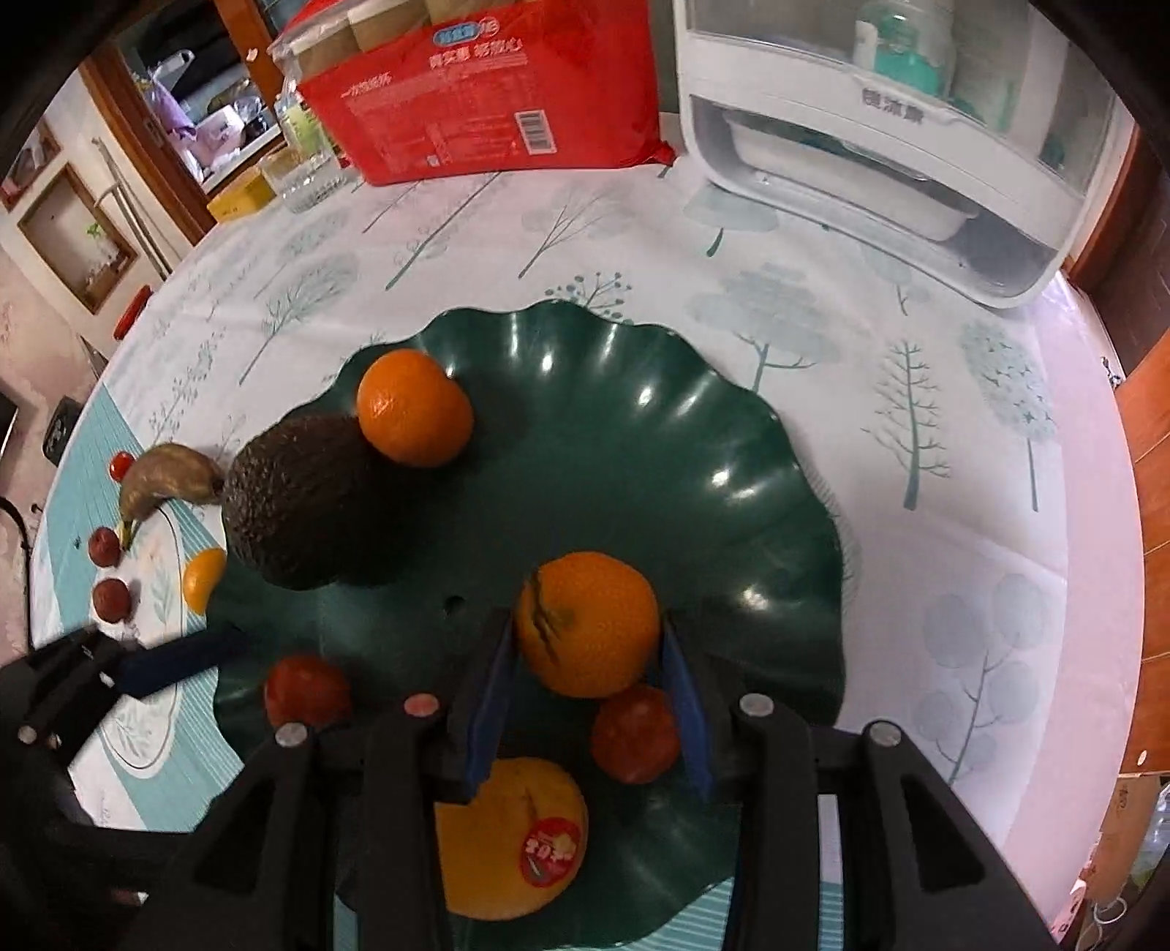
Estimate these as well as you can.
Operator: Treating the image as a 2D array with row 0 at the bottom, is the brown avocado near (307, 498) in a lower-numbered row than the red tomato near (307, 692)?
[a] no
[b] yes
Robot: [a]
Operator: Setting something down next to the big yellow stickered fruit near (511, 840) but not between the brown avocado near (307, 498) and the big yellow stickered fruit near (511, 840), which side of the big yellow stickered fruit near (511, 840) should it go, left or right?
[a] left
[b] right
Robot: [b]
Operator: If a ripple spread out evenly in all directions from the camera, which object would it pass second, the big yellow stickered fruit near (511, 840) or the brown avocado near (307, 498)?
[a] the big yellow stickered fruit
[b] the brown avocado
Robot: [b]
Operator: In a mirrored copy of this image, which would be further left, the small split-skinned orange near (589, 633) or the brown avocado near (307, 498)?
[a] the small split-skinned orange
[b] the brown avocado
Robot: [a]
Operator: If the screen darkens row by row starting at the bottom, which of the big yellow stickered fruit near (511, 840) or the small split-skinned orange near (589, 633) goes dark first?
[a] the big yellow stickered fruit
[b] the small split-skinned orange
Robot: [a]
Operator: Sweeping the red tomato near (307, 692) farther from the big yellow stickered fruit near (511, 840): fingers go on which side of the red tomato near (307, 692), left or right, in the camera view?
[a] right
[b] left
Robot: [a]
